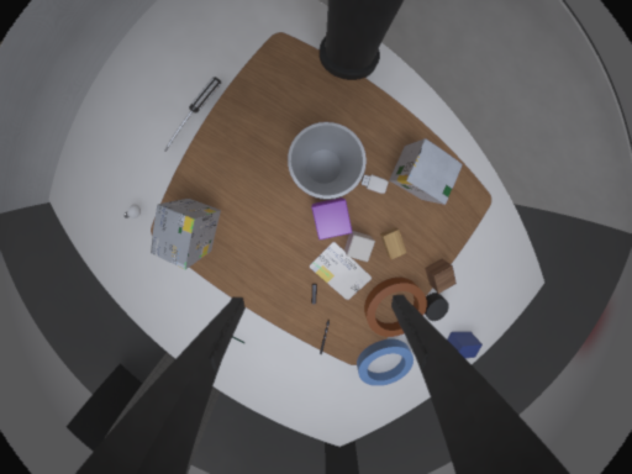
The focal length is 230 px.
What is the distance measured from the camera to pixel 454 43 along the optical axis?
0.334 metres

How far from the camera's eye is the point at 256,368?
0.405 meters

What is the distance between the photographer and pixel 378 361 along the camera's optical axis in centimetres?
39.9

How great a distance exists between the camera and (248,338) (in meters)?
0.386

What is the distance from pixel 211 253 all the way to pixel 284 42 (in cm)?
35.8

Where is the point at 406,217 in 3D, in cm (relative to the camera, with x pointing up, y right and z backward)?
(2.9, 13.8, -33.0)

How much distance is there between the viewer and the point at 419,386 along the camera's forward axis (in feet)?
1.392

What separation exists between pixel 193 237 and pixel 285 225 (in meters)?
0.133

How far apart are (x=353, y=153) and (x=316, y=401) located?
19.88 inches

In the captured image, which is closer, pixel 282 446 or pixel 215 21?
pixel 215 21

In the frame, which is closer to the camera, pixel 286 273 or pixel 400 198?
pixel 400 198

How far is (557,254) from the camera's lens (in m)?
1.168

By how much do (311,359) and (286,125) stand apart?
1.333 feet

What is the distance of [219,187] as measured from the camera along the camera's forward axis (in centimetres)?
32.0

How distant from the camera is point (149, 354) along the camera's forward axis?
1378mm

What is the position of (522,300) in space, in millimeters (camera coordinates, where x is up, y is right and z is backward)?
(-151, 490, -375)

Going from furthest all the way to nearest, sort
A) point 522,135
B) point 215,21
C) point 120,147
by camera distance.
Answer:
point 522,135 > point 120,147 > point 215,21
